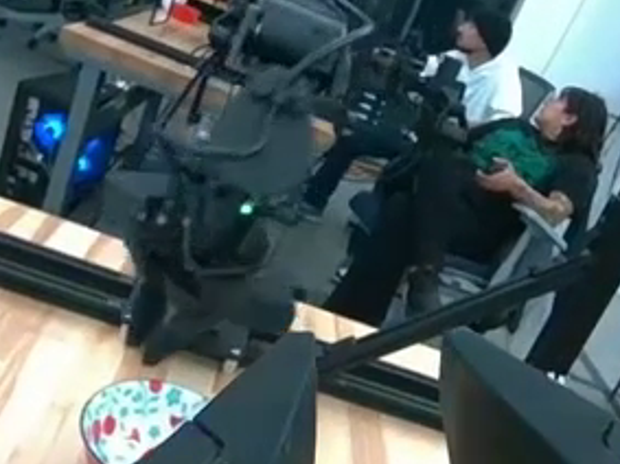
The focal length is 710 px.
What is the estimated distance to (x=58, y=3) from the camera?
4.565 meters

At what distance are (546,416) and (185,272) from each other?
0.469 meters

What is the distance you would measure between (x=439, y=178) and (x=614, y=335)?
1713 mm

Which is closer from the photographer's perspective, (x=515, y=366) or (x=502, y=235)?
(x=515, y=366)

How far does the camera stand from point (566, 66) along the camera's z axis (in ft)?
14.842

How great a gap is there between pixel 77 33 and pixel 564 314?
160.6 centimetres

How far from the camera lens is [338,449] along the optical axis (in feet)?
2.154

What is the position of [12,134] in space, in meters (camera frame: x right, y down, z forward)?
(-1.058, -0.346, 2.536)

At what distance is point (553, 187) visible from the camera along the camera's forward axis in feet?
8.014

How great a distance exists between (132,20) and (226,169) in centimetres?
202.2

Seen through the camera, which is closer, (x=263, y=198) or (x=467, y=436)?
(x=467, y=436)

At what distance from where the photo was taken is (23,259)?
72.2 cm

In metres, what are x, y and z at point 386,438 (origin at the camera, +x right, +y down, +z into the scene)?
(0.077, 0.207, 0.705)

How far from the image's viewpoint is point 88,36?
6.284 feet

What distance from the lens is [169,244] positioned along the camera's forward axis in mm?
523

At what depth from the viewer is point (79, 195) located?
2.552 m

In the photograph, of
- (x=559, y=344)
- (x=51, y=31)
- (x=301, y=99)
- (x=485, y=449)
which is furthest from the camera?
(x=51, y=31)

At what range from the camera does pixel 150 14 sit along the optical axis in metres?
2.563

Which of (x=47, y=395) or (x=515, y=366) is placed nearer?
(x=515, y=366)

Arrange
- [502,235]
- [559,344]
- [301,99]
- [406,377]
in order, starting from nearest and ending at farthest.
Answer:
[301,99]
[559,344]
[406,377]
[502,235]

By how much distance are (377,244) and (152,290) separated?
6.007 ft

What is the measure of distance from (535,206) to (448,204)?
1.027ft

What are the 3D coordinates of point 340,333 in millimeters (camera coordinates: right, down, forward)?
(38, 124, 858)
